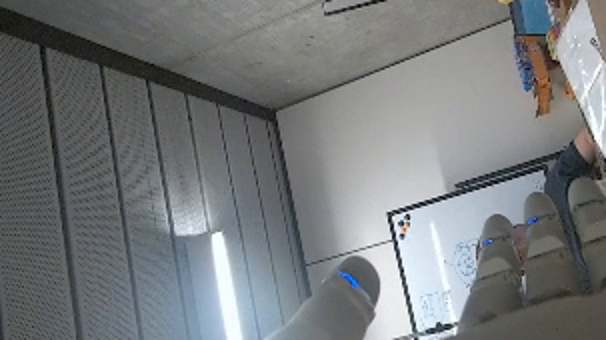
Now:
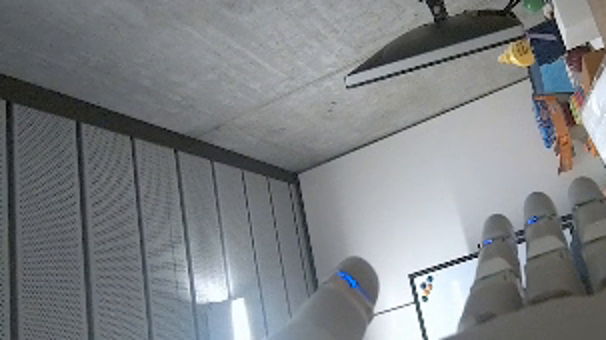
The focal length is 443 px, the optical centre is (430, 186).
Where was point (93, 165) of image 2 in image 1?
[61, 93]
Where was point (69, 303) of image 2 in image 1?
[45, 231]
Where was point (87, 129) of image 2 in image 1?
[53, 54]
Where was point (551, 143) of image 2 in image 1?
[529, 85]
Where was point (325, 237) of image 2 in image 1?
[304, 176]
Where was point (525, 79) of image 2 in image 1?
[506, 19]
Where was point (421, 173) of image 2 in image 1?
[400, 113]
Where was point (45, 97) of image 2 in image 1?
[3, 17]
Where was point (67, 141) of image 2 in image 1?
[31, 66]
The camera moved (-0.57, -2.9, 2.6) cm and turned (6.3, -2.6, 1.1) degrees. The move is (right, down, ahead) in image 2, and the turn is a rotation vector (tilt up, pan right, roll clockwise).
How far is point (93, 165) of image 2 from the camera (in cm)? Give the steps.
Match in image 1: (61, 93)
Lens distortion: small, but non-square pixels can throw off triangulation
Estimated depth ≈ 152.6 cm
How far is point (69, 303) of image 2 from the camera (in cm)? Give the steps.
Match in image 1: (45, 231)
Lens distortion: small, but non-square pixels can throw off triangulation
Estimated depth ≈ 132.2 cm
